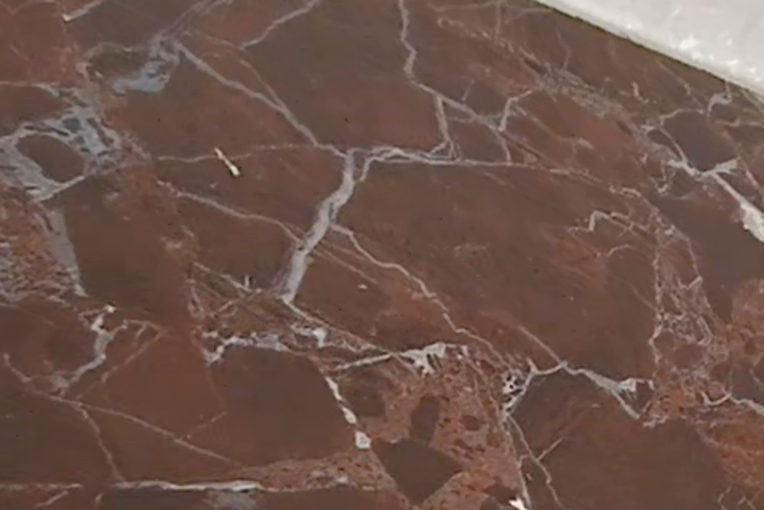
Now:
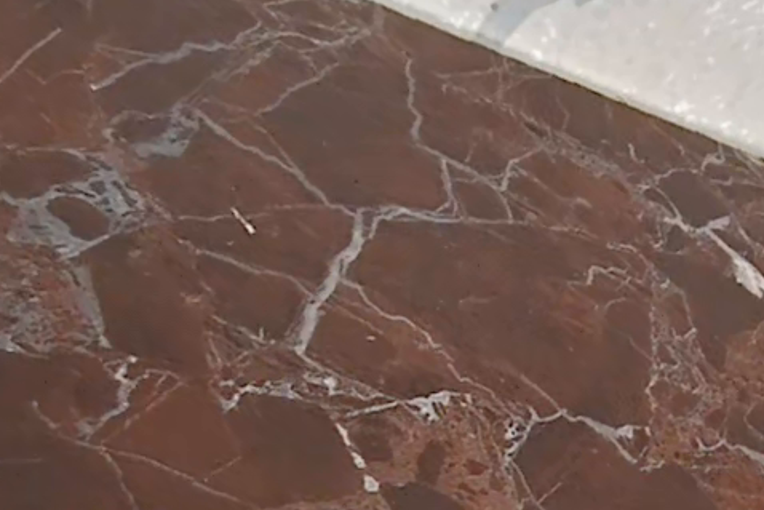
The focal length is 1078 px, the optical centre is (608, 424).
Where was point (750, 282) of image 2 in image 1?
[757, 228]
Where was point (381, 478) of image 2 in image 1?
[373, 435]
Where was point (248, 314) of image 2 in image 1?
[232, 261]
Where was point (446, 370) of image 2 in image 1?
[442, 320]
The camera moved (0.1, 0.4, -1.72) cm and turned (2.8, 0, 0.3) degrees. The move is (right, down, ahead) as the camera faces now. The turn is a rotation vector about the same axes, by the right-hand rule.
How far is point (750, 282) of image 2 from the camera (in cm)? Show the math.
In image 1: (757, 228)
Lens distortion: small, but non-square pixels can throw off triangulation
Estimated depth ≈ 58.8 cm
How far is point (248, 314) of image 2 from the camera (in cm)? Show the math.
In image 1: (232, 261)
Lens distortion: small, but non-square pixels can throw off triangulation
Estimated depth ≈ 39.7 cm
